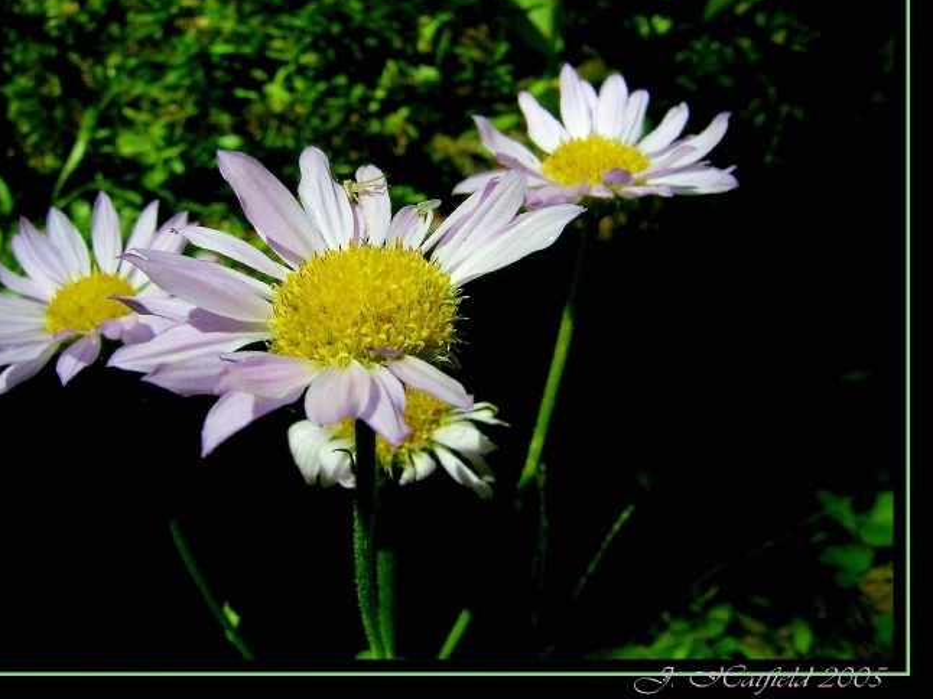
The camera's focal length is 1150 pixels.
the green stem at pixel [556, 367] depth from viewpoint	0.115 m
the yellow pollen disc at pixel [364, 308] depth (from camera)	0.094 m
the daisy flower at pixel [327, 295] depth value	0.096 m
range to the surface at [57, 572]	0.147 m
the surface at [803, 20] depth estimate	0.171 m
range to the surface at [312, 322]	0.095 m
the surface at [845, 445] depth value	0.159 m
